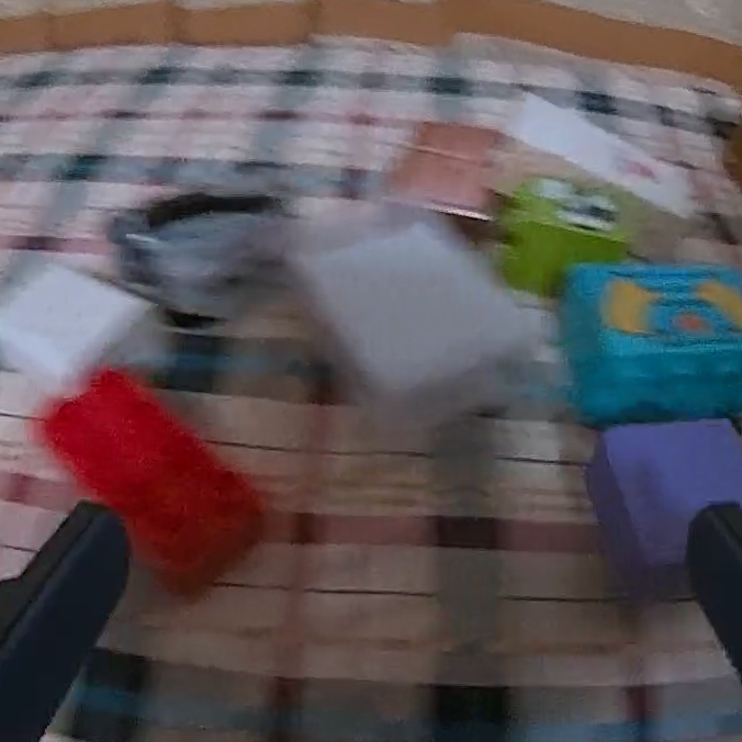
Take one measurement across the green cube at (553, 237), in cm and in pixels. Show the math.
Actual size ≈ 4.2 cm
Edges: (504, 235), (627, 241)
Size in pixels = √((627 - 504)² + (241 - 235)²) = 123 px
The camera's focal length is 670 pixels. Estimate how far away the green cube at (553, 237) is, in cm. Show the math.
Distance from the camera = focal length · actual size / size in pixels = 670 · 4.2 / 123 = 22.9 cm
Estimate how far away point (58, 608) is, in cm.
7.8
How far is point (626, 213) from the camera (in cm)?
22.8
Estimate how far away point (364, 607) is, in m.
0.150
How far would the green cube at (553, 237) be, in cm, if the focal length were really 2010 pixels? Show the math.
Distance from the camera = focal length · actual size / size in pixels = 2010 · 4.2 / 123 = 68.6 cm
